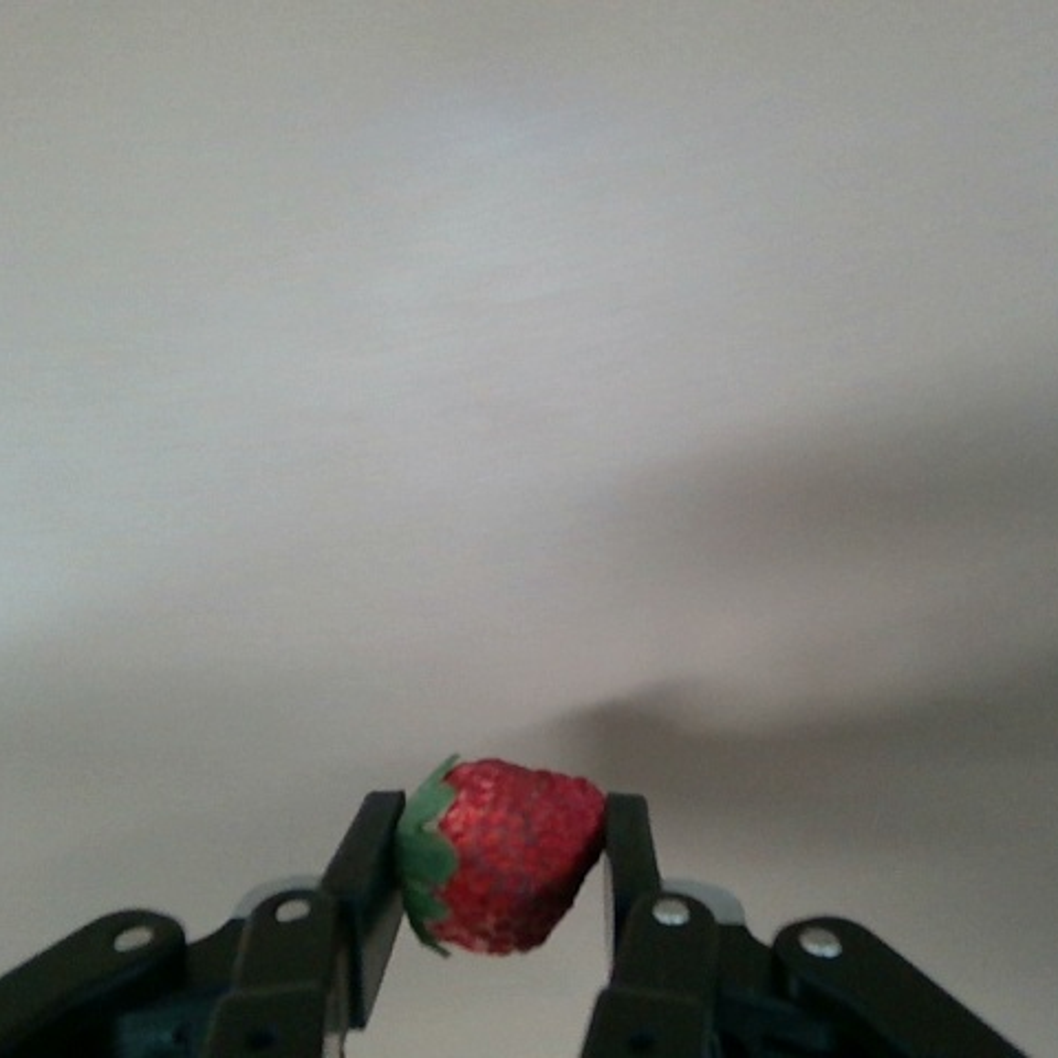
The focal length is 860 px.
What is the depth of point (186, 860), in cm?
24.2
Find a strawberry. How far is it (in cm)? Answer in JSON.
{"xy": [499, 851], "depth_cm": 13.2}
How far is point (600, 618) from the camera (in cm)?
20.4
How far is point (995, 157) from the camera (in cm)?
17.0
